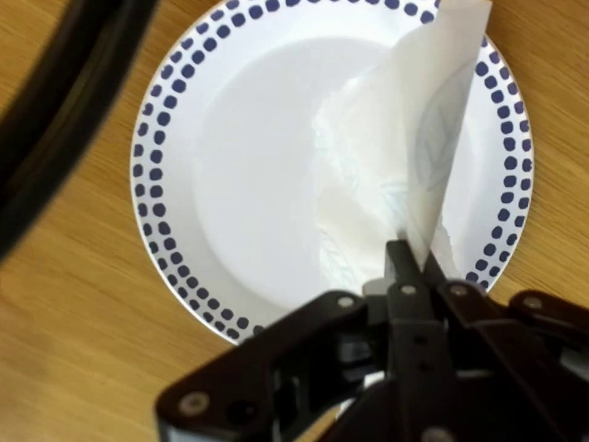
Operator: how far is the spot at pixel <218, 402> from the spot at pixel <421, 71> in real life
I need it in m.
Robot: 0.116 metres.
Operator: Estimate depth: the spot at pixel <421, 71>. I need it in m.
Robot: 0.145 metres.
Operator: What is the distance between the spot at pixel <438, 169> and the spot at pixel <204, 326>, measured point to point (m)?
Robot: 0.240 metres.
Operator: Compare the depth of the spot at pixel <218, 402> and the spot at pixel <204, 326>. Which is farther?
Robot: The spot at pixel <204, 326>.
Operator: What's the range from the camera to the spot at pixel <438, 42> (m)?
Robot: 0.141 metres.
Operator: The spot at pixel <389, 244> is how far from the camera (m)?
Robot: 0.161 metres.
